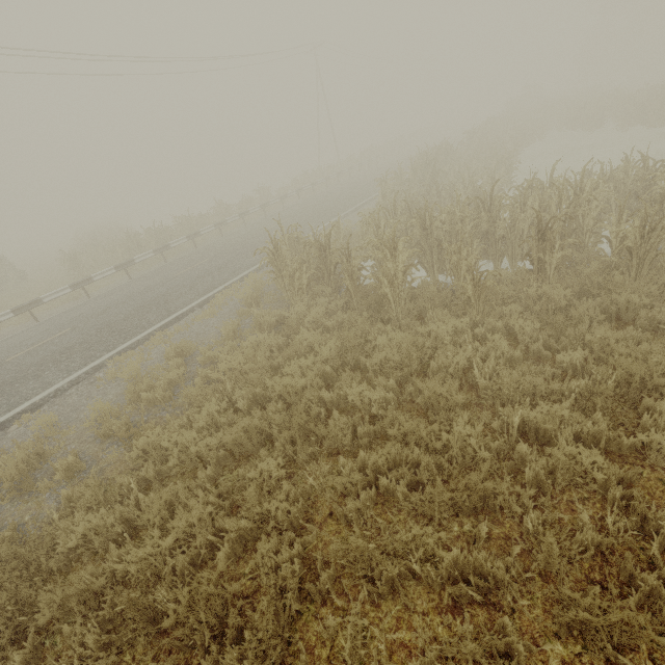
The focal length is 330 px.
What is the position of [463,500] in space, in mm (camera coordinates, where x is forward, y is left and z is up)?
(3141, -1242, -1585)

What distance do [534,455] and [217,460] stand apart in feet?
13.0

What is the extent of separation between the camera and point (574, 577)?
2.80 meters

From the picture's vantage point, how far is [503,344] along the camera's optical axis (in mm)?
4934

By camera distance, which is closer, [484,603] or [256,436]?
[484,603]

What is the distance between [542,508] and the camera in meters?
3.31

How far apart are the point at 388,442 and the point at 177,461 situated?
116 inches

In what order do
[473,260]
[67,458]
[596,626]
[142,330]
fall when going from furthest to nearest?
[142,330], [473,260], [67,458], [596,626]

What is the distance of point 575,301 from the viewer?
5.64m

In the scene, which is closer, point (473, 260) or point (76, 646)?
point (76, 646)

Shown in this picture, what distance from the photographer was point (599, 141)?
20.7 meters

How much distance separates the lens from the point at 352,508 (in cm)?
351

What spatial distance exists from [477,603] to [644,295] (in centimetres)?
521

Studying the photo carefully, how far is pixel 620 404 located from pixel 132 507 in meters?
5.93

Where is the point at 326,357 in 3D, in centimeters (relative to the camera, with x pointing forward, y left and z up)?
(591, 10, -45)

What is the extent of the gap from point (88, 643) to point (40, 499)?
115 inches

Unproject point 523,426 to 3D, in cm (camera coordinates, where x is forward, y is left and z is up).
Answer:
(408, -234, -115)

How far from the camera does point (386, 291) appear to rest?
6418mm

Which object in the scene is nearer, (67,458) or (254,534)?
(254,534)

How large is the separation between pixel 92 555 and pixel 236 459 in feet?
6.32

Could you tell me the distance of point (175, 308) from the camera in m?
10.2

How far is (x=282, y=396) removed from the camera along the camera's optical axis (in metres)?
5.61

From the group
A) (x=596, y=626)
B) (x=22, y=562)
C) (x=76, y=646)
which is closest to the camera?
(x=596, y=626)
